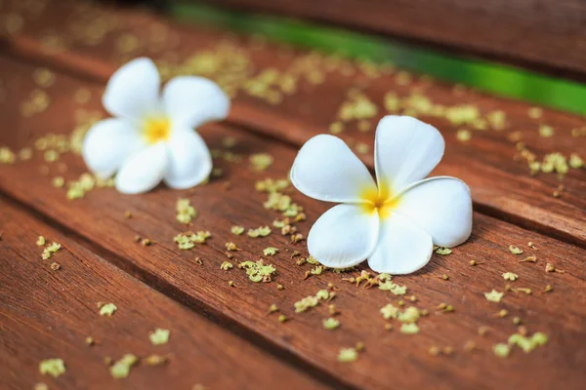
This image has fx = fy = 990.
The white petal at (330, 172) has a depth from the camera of 15 inches.
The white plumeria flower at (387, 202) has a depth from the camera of 15 inches.
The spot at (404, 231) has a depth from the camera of 14 inches.
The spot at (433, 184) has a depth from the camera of 15 inches.
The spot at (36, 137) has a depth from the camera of 19 inches.
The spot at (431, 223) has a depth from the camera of 15 inches.
